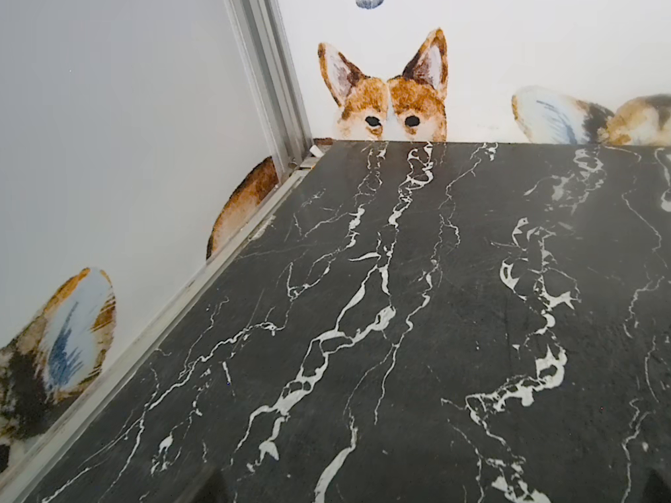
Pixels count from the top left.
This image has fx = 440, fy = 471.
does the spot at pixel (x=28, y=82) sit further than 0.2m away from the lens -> yes
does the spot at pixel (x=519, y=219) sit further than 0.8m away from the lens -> no
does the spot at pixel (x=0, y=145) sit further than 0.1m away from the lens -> yes
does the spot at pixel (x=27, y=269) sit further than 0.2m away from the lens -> yes
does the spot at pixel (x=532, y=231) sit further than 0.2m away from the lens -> yes
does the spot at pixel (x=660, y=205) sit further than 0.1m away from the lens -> yes
